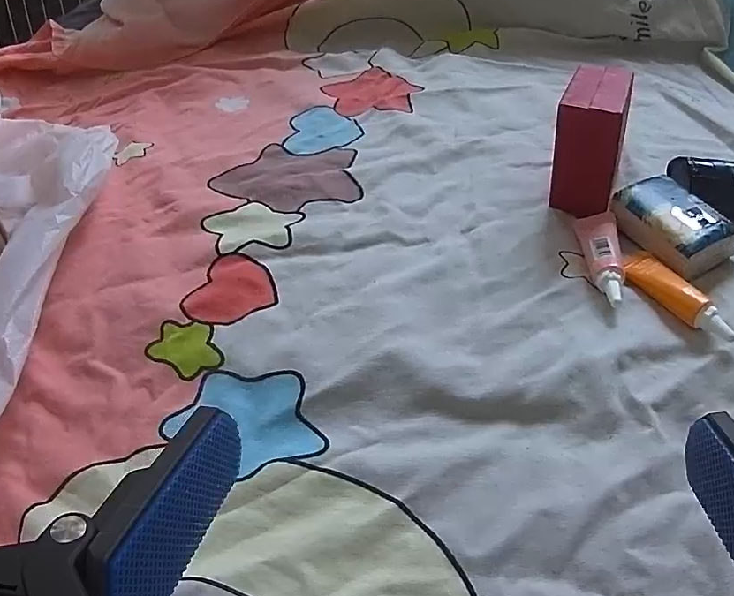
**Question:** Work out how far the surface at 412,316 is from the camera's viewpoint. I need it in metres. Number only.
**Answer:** 0.241

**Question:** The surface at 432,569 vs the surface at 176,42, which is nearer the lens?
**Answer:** surface at 432,569

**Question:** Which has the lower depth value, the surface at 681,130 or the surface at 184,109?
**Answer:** surface at 681,130

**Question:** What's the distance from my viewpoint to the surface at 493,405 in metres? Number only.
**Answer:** 0.207

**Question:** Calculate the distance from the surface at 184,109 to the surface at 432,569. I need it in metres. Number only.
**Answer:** 0.381

